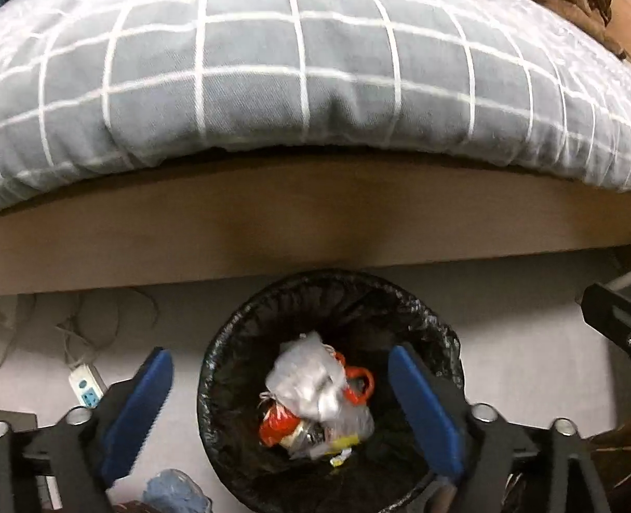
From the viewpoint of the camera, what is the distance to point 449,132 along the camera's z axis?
0.522 feet

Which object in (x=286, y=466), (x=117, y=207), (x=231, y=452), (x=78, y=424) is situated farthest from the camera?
(x=286, y=466)

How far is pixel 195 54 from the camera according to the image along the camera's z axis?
121 mm

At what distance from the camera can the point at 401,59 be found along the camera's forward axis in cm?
13.7

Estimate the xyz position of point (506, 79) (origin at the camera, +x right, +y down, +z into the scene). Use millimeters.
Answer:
(119, -108, 147)

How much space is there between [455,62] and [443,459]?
0.599 ft

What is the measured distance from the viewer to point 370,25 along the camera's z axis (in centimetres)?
13.3

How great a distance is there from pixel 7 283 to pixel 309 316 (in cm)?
41.6

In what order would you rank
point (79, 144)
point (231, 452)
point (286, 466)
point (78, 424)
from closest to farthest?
point (78, 424) < point (79, 144) < point (231, 452) < point (286, 466)

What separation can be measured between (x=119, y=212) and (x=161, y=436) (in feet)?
1.48

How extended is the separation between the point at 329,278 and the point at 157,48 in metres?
0.28

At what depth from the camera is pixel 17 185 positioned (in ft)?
0.43

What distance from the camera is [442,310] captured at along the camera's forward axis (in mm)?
614

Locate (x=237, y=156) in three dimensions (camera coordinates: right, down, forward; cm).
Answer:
(-4.9, -6.4, 19.2)

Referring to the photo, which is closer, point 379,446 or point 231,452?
point 231,452

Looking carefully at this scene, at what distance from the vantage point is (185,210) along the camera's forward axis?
219mm

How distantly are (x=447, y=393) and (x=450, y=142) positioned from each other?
13.7 centimetres

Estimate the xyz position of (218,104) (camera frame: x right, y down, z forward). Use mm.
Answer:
(-42, -69, 128)

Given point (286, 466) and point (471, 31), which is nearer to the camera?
point (471, 31)

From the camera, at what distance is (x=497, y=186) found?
0.24 meters

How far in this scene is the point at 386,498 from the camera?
0.25 meters

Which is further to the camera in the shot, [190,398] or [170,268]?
[190,398]

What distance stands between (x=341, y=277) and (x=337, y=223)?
9.4 centimetres
